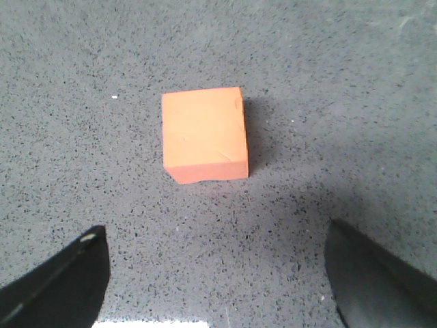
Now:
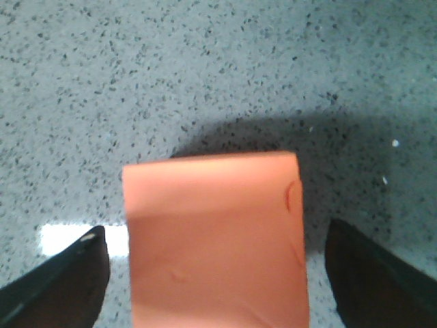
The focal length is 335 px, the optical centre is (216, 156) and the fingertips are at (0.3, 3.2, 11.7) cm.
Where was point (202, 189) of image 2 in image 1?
[197, 102]
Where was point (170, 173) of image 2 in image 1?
[183, 96]
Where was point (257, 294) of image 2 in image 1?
[222, 144]
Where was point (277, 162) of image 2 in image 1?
[231, 90]
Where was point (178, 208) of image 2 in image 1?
[186, 110]
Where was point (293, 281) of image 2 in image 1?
[238, 138]
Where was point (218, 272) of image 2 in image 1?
[204, 136]
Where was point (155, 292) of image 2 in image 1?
[175, 146]
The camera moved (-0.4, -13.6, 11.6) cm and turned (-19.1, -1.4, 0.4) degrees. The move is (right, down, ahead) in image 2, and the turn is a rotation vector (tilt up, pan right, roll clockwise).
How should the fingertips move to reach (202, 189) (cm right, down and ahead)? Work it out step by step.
Same point in image 1: (197, 102)
Lens distortion: small
Corrected for the turn = (197, 102) rotated by (19.1, 1.4, -0.4) degrees = (203, -24)
Parallax in y = -24 − 189 = -213 px
Pixels from centre = -24 − 156 = -180 px
Depth = (focal length × move down − pixels from centre × move ahead) / parallax = (335 × (-13.6) − (-180) × 11.6) / (-213) = (-4556 − (-2088)) / (-213) = -2468 / (-213) = 11.6 cm
Right of the camera = (x − centre x) × depth / focal length = (202 − 216) × 11.6 / 335 = -0.5 cm
Down from the camera = (y − centre y) × depth / focal length = (189 − 156) × 11.6 / 335 = 1.1 cm
From the fingertips = (right, down, depth) − fingertips = (-0.5, 1.1, 11.6) − (0.3, 3.2, 11.7) = (-0.8, -2.1, -0.1) cm
Would closing now pinch that exact spot? no
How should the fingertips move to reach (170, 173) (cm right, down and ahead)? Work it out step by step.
Same point in image 1: (183, 96)
Lens distortion: small
Corrected for the turn = (183, 96) rotated by (19.1, 1.4, -0.4) degrees = (187, -31)
Parallax in y = -31 − 173 = -204 px
Pixels from centre = -31 − 156 = -187 px
Depth = (focal length × move down − pixels from centre × move ahead) / parallax = (335 × (-13.6) − (-187) × 11.6) / (-204) = (-4556 − (-2169.2)) / (-204) = -2386.8 / (-204) = 11.7 cm
Right of the camera = (x − centre x) × depth / focal length = (170 − 216) × 11.7 / 335 = -1.6 cm
Down from the camera = (y − centre y) × depth / focal length = (173 − 156) × 11.7 / 335 = 0.6 cm
From the fingertips = (right, down, depth) − fingertips = (-1.6, 0.6, 11.7) − (0.3, 3.2, 11.7) = (-1.9, -2.6, 0.0) cm
Would closing now pinch that exact spot? no
